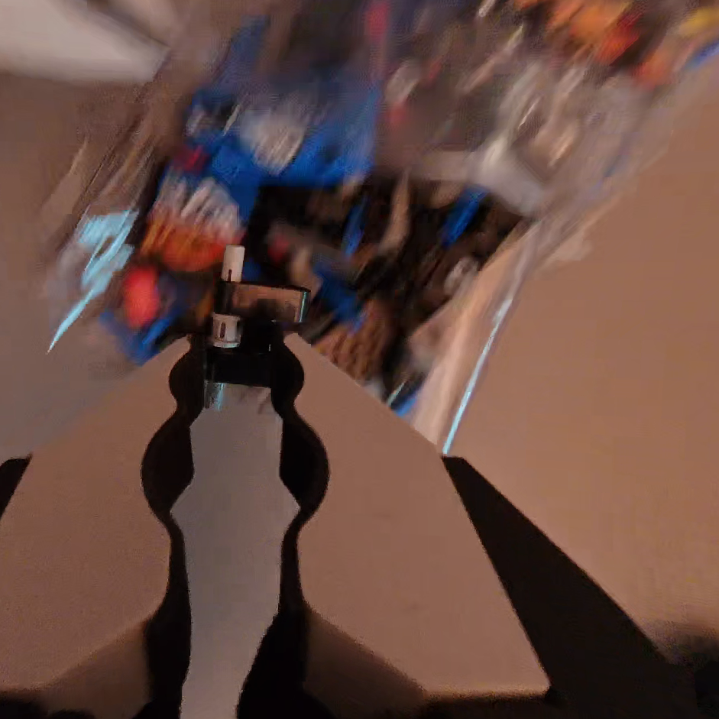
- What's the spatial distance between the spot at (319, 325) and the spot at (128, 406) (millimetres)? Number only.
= 100
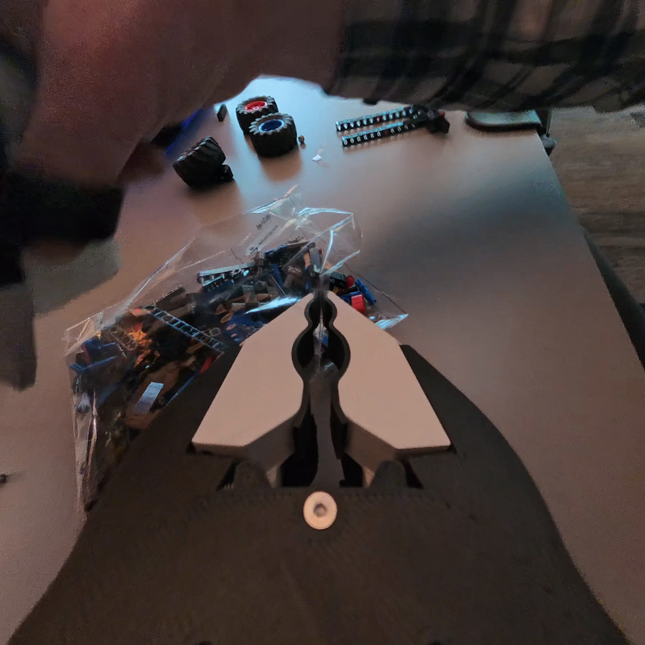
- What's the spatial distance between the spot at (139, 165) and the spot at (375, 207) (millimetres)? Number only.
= 280
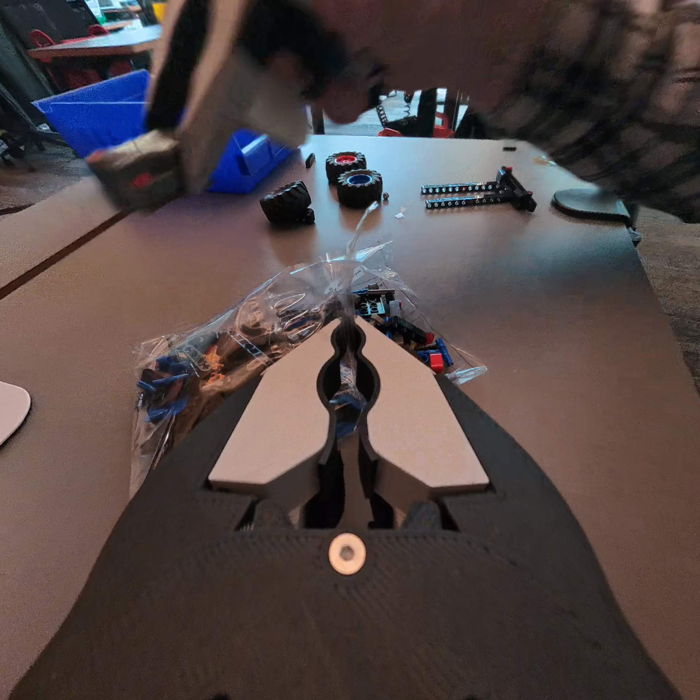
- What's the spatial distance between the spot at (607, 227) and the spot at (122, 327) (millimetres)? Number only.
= 479
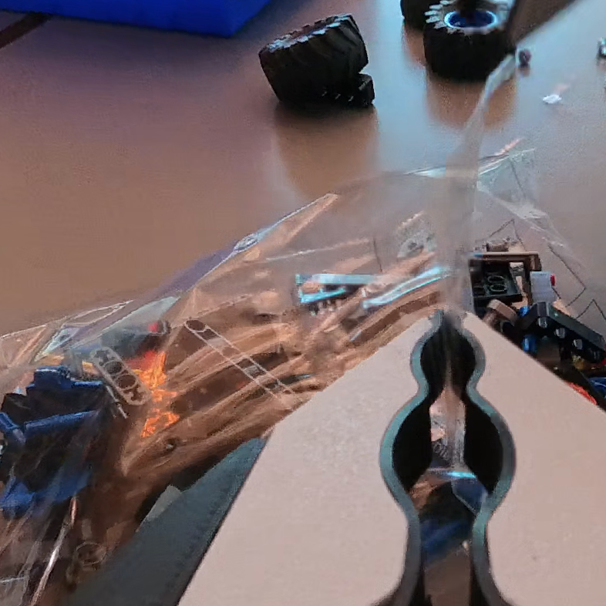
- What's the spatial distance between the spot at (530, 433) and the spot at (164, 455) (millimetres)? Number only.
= 132
